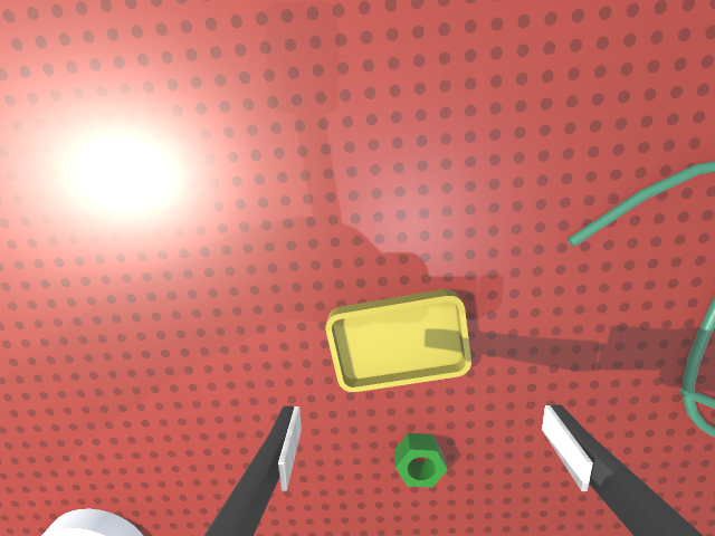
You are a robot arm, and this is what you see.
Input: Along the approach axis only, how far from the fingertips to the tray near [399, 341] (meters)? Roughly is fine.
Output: About 0.09 meters.
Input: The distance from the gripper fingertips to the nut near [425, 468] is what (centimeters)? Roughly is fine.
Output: About 15 centimeters straight-line.
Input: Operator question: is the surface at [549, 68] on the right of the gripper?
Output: yes
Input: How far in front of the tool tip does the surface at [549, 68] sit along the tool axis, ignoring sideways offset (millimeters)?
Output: 98 millimeters ahead.
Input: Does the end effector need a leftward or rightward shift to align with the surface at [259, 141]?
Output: It's left for the surface at [259, 141].
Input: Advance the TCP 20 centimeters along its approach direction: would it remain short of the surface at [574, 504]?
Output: no
